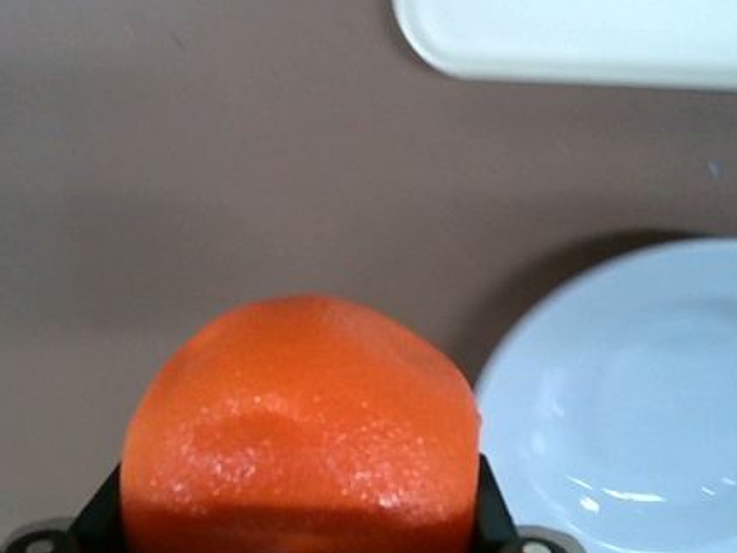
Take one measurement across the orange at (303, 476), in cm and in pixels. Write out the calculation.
True span: about 6.8 cm
Endpoints: (121, 476), (475, 476)
Span in the image = 475 - 121 = 354 px
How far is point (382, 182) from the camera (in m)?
0.34
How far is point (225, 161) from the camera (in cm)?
33.6
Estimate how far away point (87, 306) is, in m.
0.37
